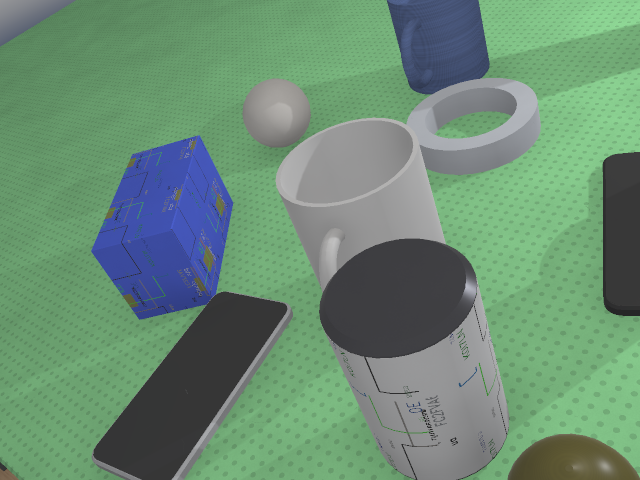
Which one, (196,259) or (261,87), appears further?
(261,87)

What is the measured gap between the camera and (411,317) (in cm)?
29.0

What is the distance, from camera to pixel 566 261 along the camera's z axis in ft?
1.43

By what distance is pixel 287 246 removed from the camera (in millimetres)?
541

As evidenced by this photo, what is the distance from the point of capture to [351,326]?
0.975ft

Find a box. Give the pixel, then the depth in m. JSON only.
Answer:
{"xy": [166, 229], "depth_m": 0.473}

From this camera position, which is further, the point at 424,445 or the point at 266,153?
the point at 266,153

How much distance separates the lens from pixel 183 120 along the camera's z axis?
2.584 feet

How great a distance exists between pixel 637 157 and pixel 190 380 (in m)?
0.35

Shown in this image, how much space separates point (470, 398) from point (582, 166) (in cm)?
26.2

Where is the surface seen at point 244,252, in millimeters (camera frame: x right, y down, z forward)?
(-62, 10, 554)

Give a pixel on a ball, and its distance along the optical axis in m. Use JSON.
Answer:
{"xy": [276, 113], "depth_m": 0.619}

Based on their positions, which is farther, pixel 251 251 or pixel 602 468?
pixel 251 251

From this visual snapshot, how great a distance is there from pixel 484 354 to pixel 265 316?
0.20 meters

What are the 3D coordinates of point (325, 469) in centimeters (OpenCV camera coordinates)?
(0.3, 12.8, 37.6)

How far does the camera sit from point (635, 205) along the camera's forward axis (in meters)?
0.44

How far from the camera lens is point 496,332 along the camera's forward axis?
410mm

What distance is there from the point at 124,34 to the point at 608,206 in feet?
2.97

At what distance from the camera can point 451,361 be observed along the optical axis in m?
0.29
